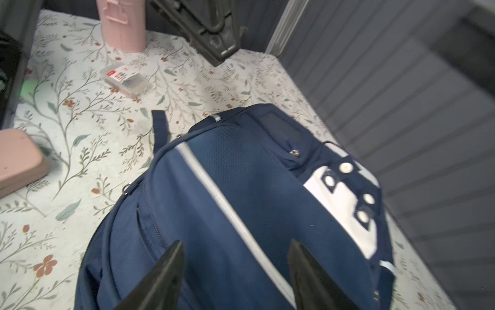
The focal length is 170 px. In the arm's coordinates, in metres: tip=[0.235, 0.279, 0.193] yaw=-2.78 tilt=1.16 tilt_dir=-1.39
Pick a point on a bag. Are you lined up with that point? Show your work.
Bag: at (245, 186)
Where the gripper would land if it went straight down: (213, 261)
Offset right in the image ≈ 0.032 m
Offset up in the image ≈ 0.067 m
Image right, in the arm's axes = (cos(yaw), sin(yaw)) = (cos(-2.78), sin(-2.78)) = (-0.935, -0.354)
Image up, in the arm's axes = (-sin(yaw), cos(yaw)) = (0.354, -0.935)
Move = offset right × image right + offset up × image up = 0.032 × (-0.935, -0.354) + 0.067 × (0.354, -0.935) = (-0.006, -0.074) m
New position = tip + move = (0.235, 0.279) + (-0.006, -0.074) = (0.229, 0.205) m
Length of the move = √((-0.006)² + (-0.074)²) = 0.074 m
Lined up (within 0.02 m)? 0.074 ≥ 0.02, so no
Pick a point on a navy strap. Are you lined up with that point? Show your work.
Navy strap: at (160, 124)
Where the gripper would land if it went straight down: (213, 261)
Offset right in the image ≈ -0.085 m
Offset up in the image ≈ 0.228 m
Image right, in the arm's axes = (cos(yaw), sin(yaw)) = (cos(-2.78), sin(-2.78)) = (-0.935, -0.354)
Image up, in the arm's axes = (-sin(yaw), cos(yaw)) = (0.354, -0.935)
Move = offset right × image right + offset up × image up = -0.085 × (-0.935, -0.354) + 0.228 × (0.354, -0.935) = (0.160, -0.183) m
New position = tip + move = (0.235, 0.279) + (0.160, -0.183) = (0.395, 0.096) m
Length of the move = √(0.160² + (-0.183)²) = 0.243 m
Lined up (within 0.02 m)? 0.243 ≥ 0.02, so no
